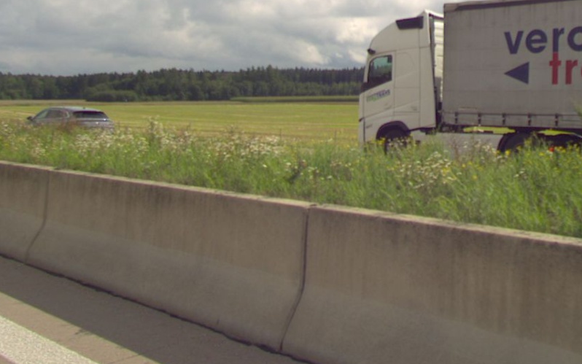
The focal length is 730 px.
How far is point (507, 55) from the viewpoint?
15.8 meters

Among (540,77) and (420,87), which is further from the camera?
(420,87)

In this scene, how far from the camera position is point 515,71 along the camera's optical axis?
15.7 metres

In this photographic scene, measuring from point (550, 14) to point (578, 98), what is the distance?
1128 centimetres

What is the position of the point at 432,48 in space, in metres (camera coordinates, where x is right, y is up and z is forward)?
(3.51, 3.21, 17.50)

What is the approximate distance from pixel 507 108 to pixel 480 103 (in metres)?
0.79

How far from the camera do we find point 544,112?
1524 centimetres

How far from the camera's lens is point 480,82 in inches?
648

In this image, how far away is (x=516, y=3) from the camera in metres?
15.6

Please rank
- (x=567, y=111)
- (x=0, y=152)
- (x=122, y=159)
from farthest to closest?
(x=567, y=111) > (x=0, y=152) > (x=122, y=159)

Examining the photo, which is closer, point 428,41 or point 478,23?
point 478,23

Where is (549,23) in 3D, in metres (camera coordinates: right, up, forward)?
(5.63, 3.32, 15.01)

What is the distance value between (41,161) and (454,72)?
456 inches

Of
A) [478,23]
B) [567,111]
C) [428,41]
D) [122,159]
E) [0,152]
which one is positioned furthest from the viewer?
[428,41]

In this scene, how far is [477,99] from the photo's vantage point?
16.6 metres

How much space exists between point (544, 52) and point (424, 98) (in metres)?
3.48

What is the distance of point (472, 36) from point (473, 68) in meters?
0.73

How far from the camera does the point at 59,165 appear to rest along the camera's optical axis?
791 cm

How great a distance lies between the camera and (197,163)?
23.2 feet

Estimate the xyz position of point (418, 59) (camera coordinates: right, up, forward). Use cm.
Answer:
(329, 304, 1810)

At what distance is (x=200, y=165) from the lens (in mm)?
7222

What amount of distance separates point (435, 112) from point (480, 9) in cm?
267

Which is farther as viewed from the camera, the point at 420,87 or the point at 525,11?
the point at 420,87
